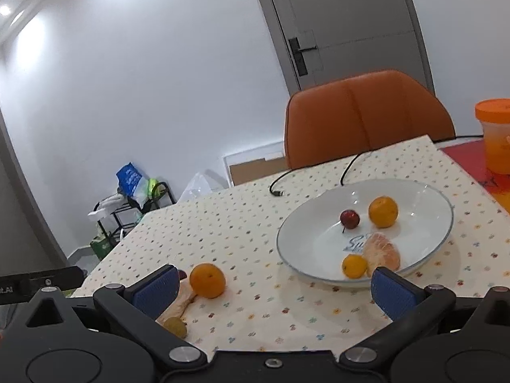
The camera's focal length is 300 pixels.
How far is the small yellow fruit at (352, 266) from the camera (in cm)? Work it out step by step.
Physical size ≈ 2.8 cm
Endpoints: (341, 266), (368, 266)
Size in the image = 368 - 341 = 27 px
Depth = focal length · physical size / size in the image = 300 · 2.8 / 27 = 31.1 cm
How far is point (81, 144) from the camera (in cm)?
203.9
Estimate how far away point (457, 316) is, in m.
0.074
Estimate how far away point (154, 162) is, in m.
2.033
